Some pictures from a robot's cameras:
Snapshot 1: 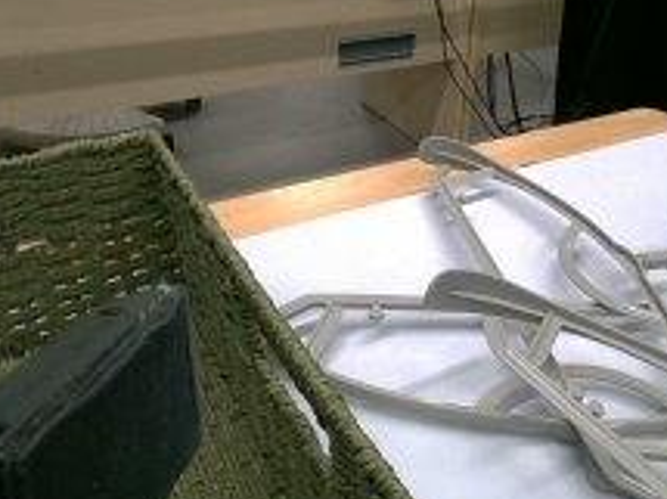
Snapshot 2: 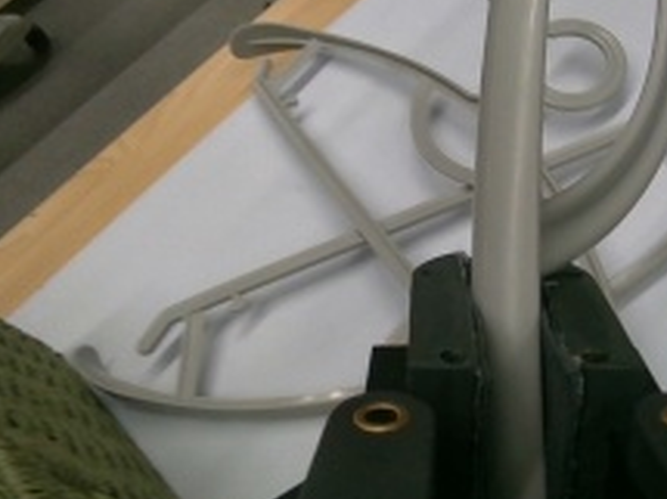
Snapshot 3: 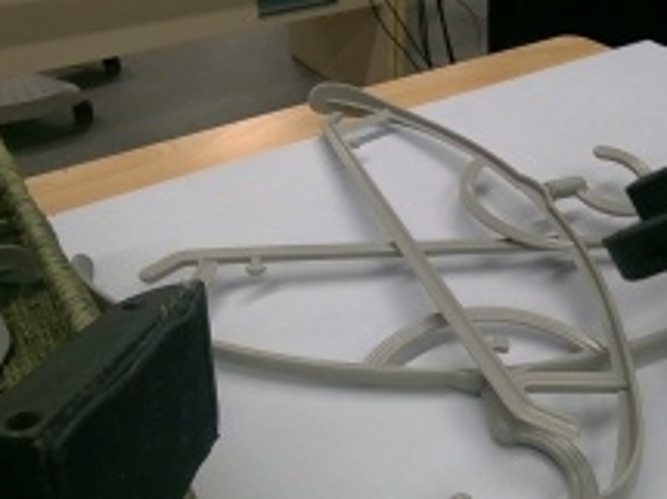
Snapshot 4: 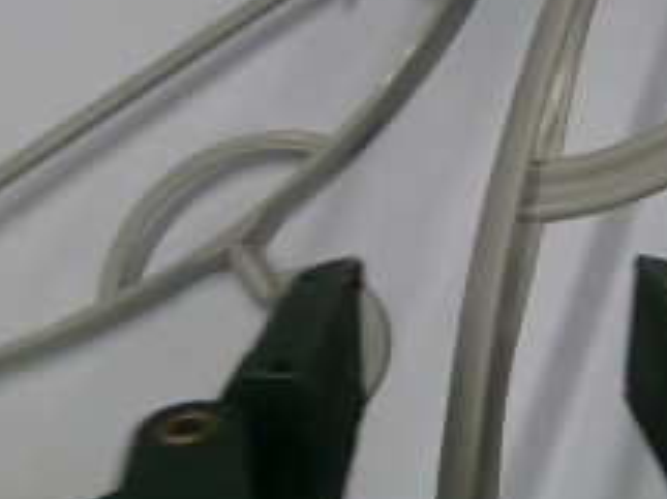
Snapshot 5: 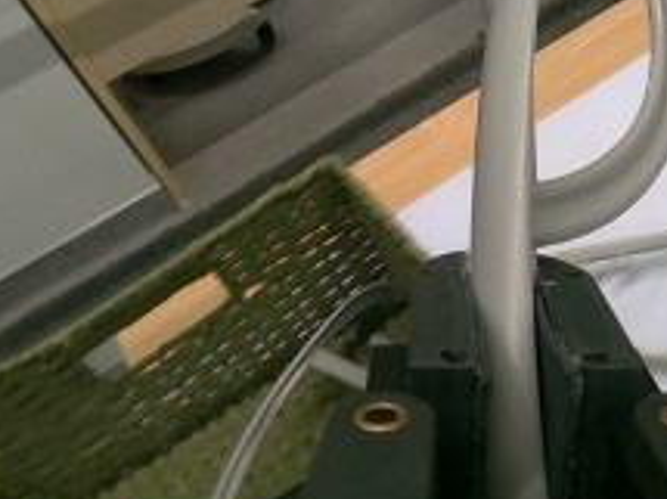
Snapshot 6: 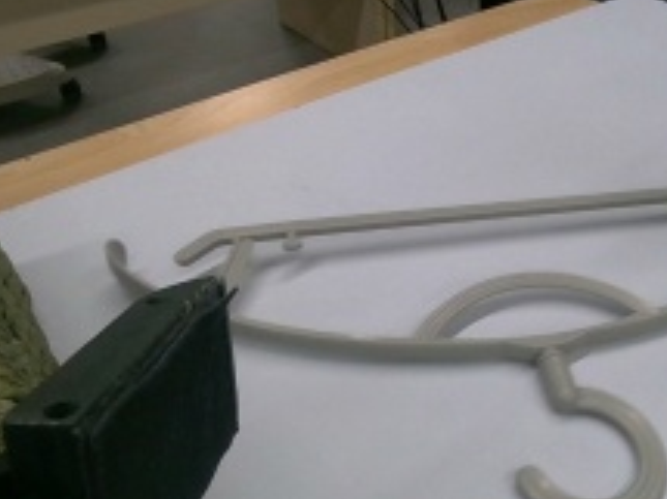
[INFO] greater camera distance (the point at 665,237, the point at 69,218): The point at 69,218.
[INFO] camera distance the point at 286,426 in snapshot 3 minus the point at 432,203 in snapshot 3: -14.1 centimetres.
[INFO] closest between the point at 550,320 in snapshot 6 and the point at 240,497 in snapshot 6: The point at 240,497 in snapshot 6.
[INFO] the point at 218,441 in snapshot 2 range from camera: 34.8 centimetres.
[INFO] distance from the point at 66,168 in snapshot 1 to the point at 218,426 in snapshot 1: 15.4 centimetres.
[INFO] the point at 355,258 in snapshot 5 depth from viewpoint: 40.5 centimetres.
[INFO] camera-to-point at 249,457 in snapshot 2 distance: 33.6 centimetres.
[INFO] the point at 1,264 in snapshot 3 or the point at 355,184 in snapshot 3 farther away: The point at 355,184 in snapshot 3.
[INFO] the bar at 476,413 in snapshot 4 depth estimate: 9.2 centimetres.
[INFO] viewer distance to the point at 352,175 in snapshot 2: 41.3 centimetres.
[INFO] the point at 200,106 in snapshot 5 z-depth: 180.9 centimetres.
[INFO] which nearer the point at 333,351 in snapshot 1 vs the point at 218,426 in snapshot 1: The point at 218,426 in snapshot 1.
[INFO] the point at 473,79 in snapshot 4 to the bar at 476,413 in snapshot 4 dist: 23.5 centimetres.
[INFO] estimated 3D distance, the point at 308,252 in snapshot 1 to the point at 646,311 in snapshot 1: 23.4 centimetres.
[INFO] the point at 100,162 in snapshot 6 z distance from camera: 49.9 centimetres.
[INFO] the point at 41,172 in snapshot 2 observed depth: 153.7 centimetres.
